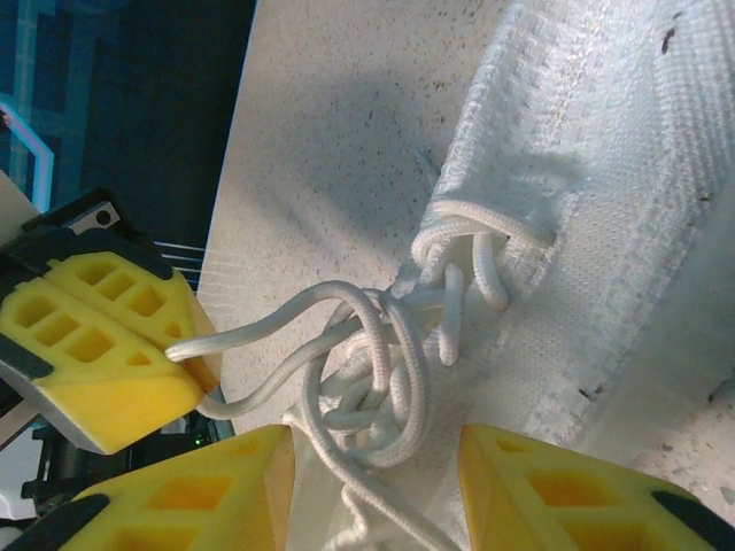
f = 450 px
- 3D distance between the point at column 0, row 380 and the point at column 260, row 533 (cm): 12.2
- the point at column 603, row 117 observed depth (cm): 10.6
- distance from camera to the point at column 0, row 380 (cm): 14.0
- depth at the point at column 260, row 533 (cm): 7.0
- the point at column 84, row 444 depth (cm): 13.3
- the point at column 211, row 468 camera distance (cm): 7.2
